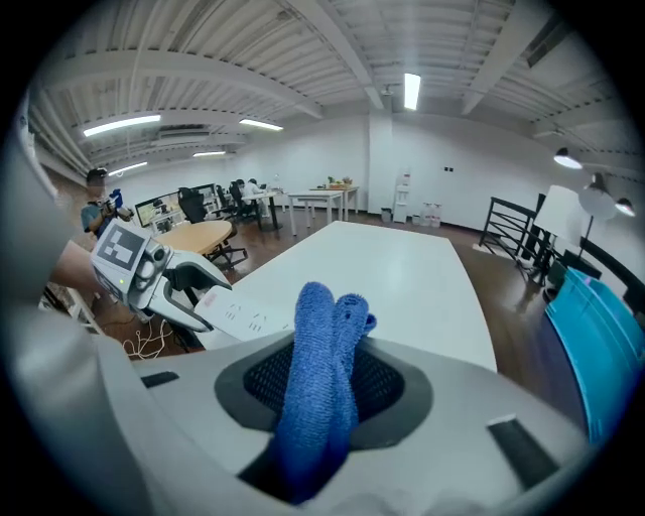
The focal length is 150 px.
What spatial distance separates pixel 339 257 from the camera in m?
0.494

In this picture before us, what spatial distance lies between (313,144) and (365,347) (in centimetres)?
498.0

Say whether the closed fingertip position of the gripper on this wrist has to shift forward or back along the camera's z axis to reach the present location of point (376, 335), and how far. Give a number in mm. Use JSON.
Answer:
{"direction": "forward", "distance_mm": 137}

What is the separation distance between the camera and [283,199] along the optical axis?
16.103 ft

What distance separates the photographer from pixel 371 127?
9.515ft

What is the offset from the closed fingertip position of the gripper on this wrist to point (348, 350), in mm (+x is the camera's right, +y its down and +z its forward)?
(20, 0, -29)

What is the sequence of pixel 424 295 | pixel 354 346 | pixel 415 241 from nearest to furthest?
pixel 354 346, pixel 424 295, pixel 415 241

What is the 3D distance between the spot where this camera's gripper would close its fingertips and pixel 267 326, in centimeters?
10.9

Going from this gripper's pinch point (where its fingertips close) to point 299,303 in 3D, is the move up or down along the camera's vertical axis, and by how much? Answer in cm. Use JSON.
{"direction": "up", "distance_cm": 2.4}

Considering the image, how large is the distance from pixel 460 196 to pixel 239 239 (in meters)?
4.983

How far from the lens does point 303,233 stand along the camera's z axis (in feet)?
9.831

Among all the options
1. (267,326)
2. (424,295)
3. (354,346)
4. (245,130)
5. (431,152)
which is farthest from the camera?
(245,130)

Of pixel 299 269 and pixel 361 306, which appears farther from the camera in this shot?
pixel 299 269

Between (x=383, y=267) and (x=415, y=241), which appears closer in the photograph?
(x=383, y=267)

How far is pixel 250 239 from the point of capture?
286.6 cm

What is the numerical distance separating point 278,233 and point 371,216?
2427 mm

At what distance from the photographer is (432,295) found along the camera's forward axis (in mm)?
315

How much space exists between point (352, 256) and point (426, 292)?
0.815ft

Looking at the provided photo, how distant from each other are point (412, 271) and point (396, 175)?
3729 millimetres

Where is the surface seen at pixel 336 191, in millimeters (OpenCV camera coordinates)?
(210, -1163, 2589)

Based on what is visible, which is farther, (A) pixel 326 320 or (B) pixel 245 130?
(B) pixel 245 130

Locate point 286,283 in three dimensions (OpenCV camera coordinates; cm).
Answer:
(-9.7, 6.9, 38.1)

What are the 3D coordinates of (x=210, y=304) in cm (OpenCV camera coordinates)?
(-16.3, 6.8, 18.2)

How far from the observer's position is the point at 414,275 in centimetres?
38.9

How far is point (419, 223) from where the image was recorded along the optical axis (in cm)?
324.8

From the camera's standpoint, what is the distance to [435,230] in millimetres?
2893

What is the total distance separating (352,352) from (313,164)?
190.86 inches
